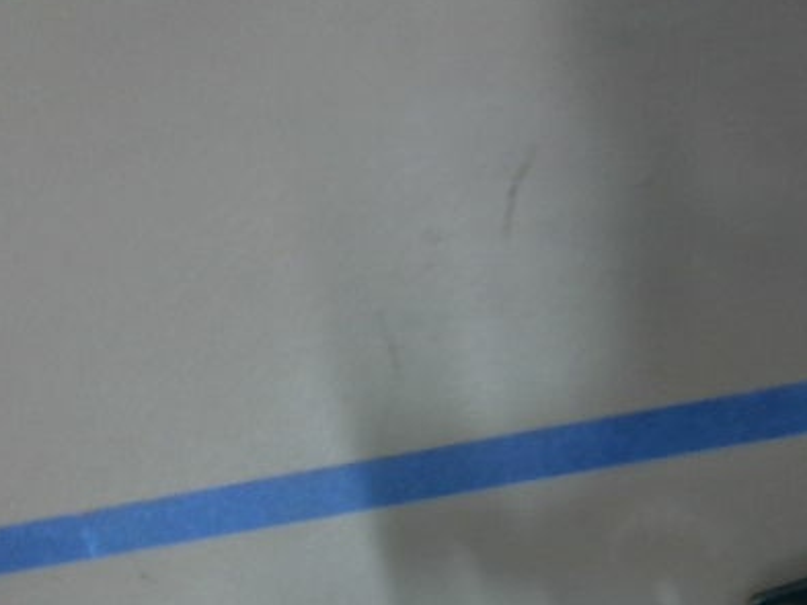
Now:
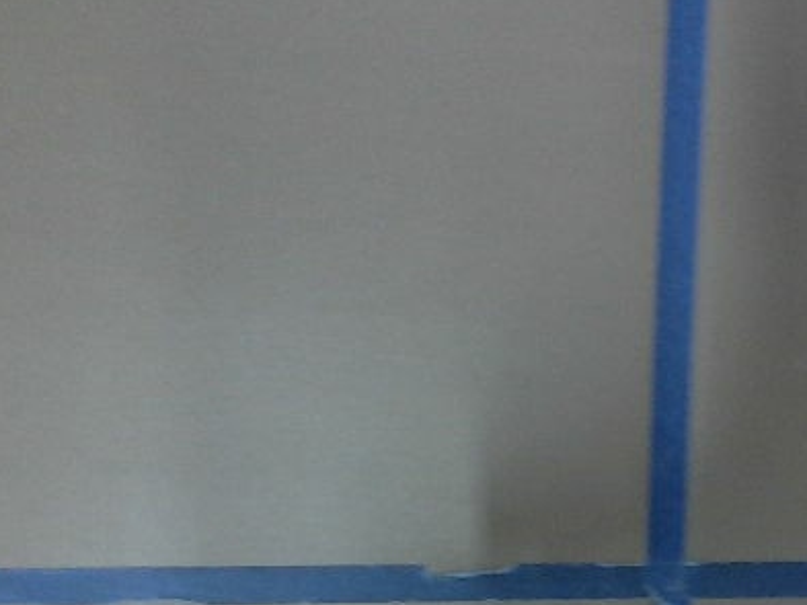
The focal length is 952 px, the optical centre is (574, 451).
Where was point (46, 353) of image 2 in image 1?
out of view
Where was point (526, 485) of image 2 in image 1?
out of view
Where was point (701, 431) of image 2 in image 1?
out of view
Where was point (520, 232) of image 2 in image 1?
out of view
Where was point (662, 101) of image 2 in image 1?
out of view
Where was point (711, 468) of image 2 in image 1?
out of view
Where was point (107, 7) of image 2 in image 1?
out of view
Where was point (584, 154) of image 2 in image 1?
out of view
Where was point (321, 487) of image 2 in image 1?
out of view
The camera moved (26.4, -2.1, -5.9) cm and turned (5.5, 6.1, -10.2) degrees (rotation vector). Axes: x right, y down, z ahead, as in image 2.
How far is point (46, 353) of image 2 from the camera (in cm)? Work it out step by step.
In image 1: out of view, so can't triangulate
Estimated depth ≈ 23.9 cm
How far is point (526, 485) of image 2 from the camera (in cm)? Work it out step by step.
In image 1: out of view, so can't triangulate
Estimated depth ≈ 24.7 cm
